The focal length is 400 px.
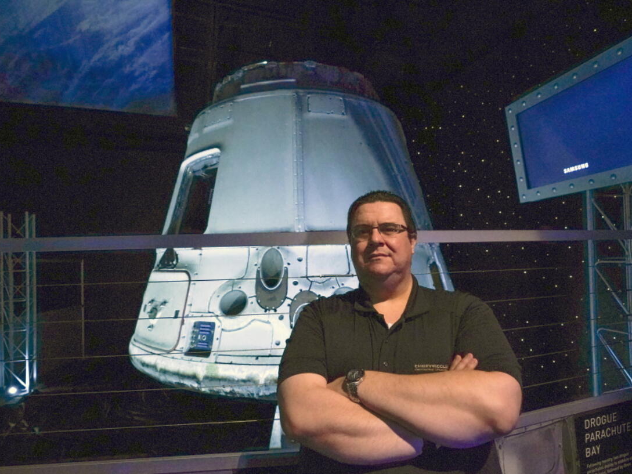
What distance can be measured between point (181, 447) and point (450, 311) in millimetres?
2450

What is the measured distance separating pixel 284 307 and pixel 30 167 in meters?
6.26

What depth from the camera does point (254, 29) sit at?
5.29m

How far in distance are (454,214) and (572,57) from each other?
7.45 feet

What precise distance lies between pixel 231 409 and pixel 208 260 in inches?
62.5

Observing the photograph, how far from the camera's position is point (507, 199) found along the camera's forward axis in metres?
4.17

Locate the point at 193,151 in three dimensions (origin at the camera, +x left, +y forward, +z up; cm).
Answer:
(102, 338, 71)

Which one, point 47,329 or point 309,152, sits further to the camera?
point 47,329

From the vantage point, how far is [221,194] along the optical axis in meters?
2.96

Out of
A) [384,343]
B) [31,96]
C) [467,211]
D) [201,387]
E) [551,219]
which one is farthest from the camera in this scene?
[31,96]

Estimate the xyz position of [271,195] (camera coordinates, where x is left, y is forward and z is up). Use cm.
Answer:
(30, 278, 28)

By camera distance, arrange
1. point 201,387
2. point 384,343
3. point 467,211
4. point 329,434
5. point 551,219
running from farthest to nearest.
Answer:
point 467,211
point 551,219
point 201,387
point 384,343
point 329,434

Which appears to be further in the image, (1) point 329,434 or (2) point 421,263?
(2) point 421,263

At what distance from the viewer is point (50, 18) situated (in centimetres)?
494

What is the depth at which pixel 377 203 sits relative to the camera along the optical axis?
4.43 ft

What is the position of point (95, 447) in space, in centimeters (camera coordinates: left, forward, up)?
(163, 300, -156)

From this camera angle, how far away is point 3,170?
21.0ft

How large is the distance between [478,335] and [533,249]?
3.25 metres

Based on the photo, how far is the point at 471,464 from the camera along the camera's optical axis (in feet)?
3.68

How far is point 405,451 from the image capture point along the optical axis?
1.05 m

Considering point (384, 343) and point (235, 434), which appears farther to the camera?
point (235, 434)

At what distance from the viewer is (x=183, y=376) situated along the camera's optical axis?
2.58 m

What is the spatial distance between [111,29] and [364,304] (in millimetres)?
5570
